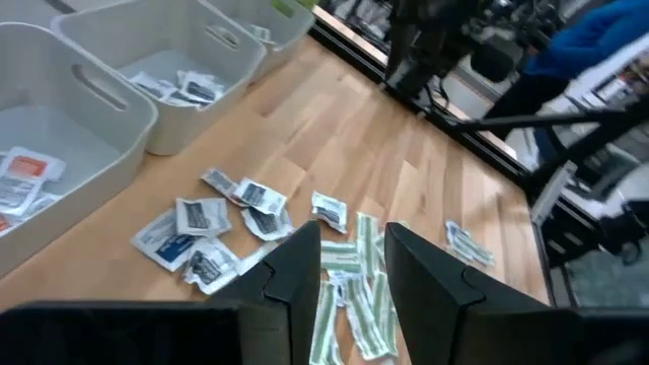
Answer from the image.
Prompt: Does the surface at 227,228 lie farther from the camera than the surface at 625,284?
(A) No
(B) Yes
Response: A

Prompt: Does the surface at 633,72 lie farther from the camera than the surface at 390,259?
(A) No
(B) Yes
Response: B

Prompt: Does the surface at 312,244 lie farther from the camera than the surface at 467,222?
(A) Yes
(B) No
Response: B

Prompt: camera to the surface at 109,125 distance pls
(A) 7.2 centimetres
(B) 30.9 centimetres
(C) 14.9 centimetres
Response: B

